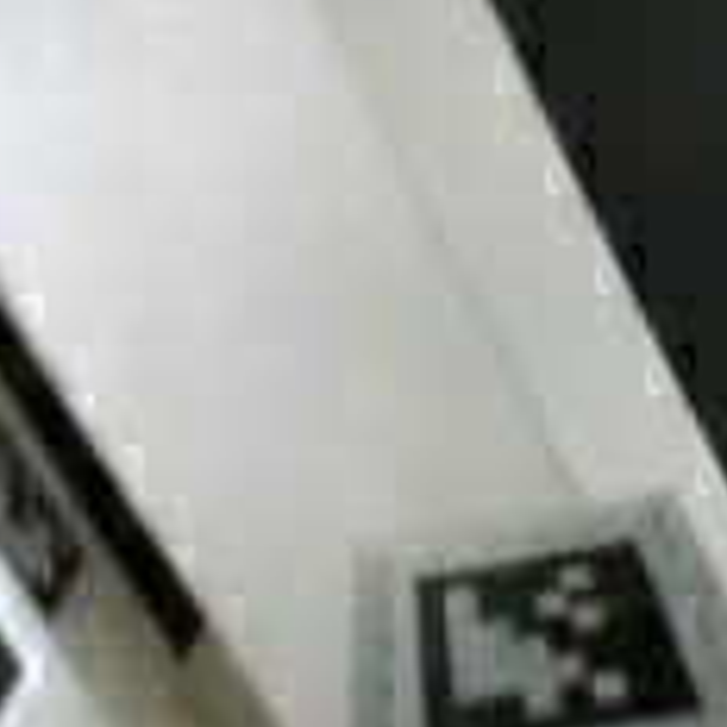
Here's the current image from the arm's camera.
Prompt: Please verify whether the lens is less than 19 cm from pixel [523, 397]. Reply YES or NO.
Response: YES.

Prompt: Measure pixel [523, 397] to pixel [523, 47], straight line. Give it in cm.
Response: Roughly 8.1 cm.

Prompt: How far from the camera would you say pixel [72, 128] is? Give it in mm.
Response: Roughly 112 mm.

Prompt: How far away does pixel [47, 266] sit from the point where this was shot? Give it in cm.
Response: Roughly 11.4 cm.

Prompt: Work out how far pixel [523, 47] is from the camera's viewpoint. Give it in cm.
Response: Roughly 18.8 cm.

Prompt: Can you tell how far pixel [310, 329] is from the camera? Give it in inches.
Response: Roughly 4.5 in.

